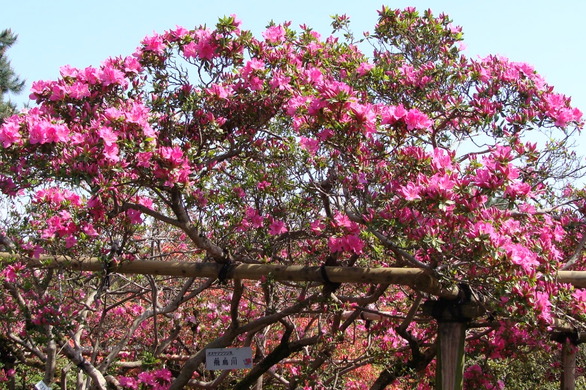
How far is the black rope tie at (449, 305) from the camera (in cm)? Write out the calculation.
Edges: (432, 301), (470, 301)
Real span: about 19.2 cm
Apparent span = 470 - 432 = 38 px
Focal length: about 560 px
Distance from the camera = focal length * real span / apparent span = 560 * 19.2 / 38 = 282.9 cm
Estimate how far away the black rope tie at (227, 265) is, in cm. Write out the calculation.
Edges: (227, 249), (220, 285)
Real span: about 20.8 cm
Apparent span = sqrt((227 - 220)^2 + (285 - 249)^2) = 37 px
Distance from the camera = focal length * real span / apparent span = 560 * 20.8 / 37 = 314.8 cm
